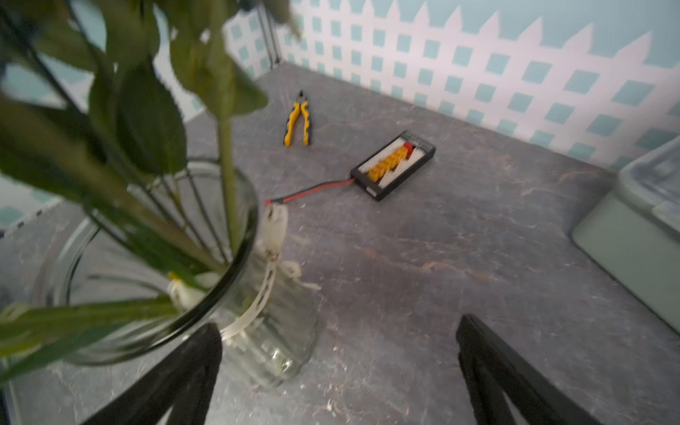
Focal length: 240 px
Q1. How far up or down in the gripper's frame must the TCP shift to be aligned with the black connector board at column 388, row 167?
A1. Down 0.035 m

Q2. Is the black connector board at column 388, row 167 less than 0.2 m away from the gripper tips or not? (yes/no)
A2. No

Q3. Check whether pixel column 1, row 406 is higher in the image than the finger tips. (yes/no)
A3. No

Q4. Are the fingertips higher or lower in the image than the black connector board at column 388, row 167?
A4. Lower

